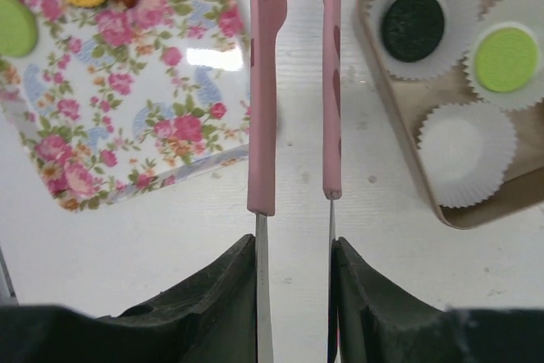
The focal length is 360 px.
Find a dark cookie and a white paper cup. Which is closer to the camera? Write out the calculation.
Dark cookie: at (413, 26), depth ~ 25.5 cm
White paper cup: at (468, 141), depth ~ 28.9 cm
Compare the depths: 25.5 < 28.9
Closer: dark cookie
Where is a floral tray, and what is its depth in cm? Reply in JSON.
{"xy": [122, 96], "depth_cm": 29.3}
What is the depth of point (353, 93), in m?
0.29
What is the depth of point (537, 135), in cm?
28.5
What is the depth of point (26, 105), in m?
0.30
